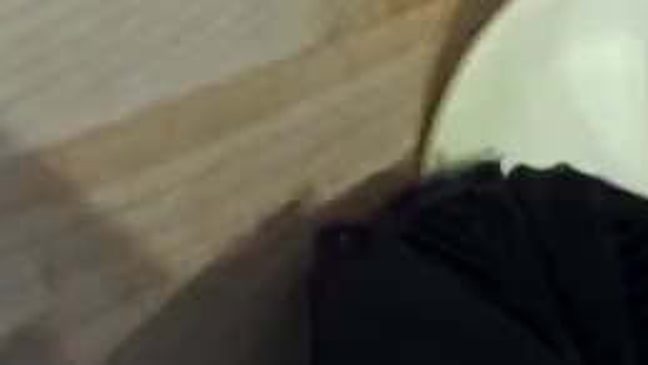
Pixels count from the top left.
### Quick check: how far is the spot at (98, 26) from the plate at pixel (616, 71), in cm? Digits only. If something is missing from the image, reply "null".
13.7

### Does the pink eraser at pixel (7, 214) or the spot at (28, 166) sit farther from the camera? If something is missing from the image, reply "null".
null

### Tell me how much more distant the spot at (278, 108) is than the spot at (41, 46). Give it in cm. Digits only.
4.3

